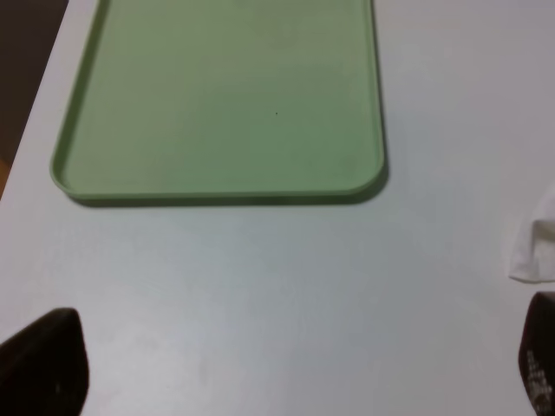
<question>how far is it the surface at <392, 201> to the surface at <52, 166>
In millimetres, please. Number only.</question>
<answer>249</answer>
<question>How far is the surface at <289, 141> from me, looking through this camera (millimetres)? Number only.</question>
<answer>396</answer>
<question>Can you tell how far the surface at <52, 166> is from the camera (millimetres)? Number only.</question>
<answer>390</answer>
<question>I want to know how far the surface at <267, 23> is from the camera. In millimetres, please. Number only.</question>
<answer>457</answer>
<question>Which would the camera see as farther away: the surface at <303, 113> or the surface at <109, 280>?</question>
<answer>surface at <303, 113></answer>
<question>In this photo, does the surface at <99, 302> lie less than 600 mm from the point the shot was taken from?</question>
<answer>yes</answer>
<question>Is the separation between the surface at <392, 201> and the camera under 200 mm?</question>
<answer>no</answer>
